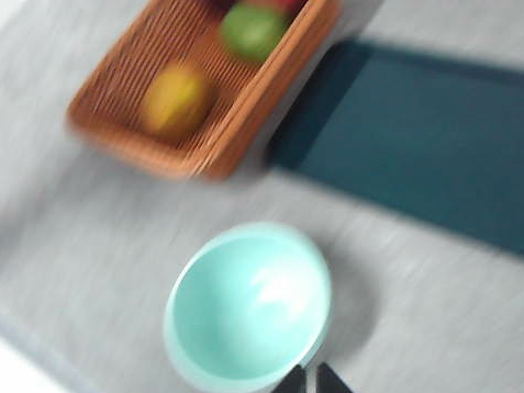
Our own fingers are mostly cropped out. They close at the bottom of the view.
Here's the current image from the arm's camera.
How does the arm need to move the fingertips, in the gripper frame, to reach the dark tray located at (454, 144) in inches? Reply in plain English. To touch the dark tray located at (454, 144), the robot must shift its gripper 4.7 inches right, 0.6 inches up and 12.1 inches forward.
